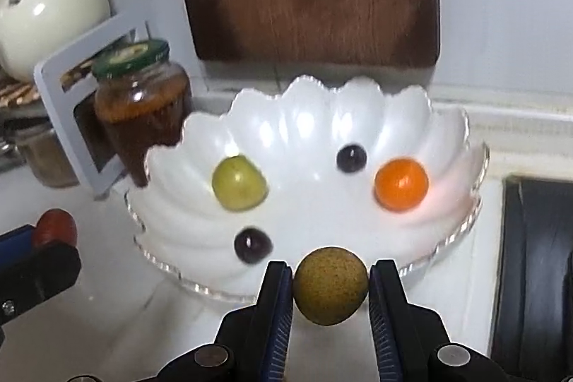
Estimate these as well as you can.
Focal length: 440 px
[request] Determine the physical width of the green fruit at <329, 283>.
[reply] Maybe 0.021m.
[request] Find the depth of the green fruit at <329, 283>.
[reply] 0.117m or so.
